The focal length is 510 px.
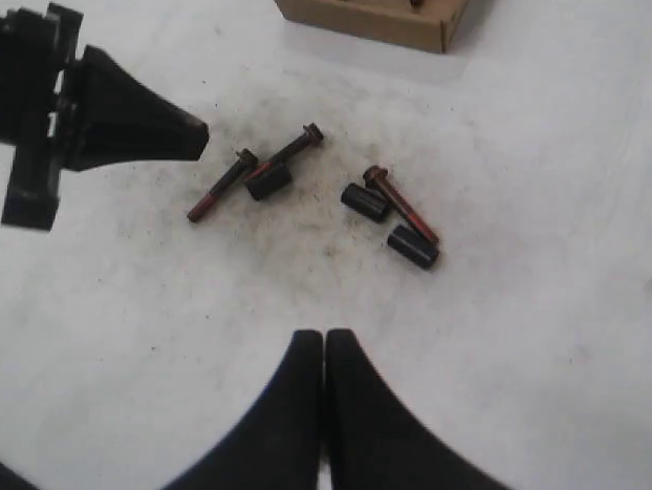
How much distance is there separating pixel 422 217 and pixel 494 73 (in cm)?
12.8

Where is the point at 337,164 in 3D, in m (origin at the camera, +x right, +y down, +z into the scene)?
(0.009, -0.064, 0.405)

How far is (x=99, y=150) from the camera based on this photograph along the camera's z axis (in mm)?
278

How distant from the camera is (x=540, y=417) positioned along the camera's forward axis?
0.32m

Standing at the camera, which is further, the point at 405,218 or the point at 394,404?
the point at 405,218

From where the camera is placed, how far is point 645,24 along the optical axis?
0.38m

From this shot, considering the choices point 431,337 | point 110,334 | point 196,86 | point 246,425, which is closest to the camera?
point 246,425

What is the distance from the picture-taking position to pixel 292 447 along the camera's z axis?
73mm

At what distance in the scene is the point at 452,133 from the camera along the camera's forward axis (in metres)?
0.39

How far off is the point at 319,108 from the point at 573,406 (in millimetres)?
281

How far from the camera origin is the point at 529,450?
31.8 cm

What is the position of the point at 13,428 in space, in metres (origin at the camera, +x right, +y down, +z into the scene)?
(-0.240, 0.141, 0.404)

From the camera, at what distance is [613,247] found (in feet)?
1.11

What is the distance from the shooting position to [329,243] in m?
0.39

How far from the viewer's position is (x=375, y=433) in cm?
7.7

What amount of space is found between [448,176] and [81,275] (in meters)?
0.31

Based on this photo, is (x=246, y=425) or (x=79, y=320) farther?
(x=79, y=320)

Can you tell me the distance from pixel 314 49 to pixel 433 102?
116 millimetres

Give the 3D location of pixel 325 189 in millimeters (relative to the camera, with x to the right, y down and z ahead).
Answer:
(0, -43, 401)

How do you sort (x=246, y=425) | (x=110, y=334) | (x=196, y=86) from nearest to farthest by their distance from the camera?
(x=246, y=425) → (x=110, y=334) → (x=196, y=86)

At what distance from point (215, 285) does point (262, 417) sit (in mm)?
327

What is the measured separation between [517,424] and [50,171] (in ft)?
0.96

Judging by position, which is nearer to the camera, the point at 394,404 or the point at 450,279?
the point at 394,404
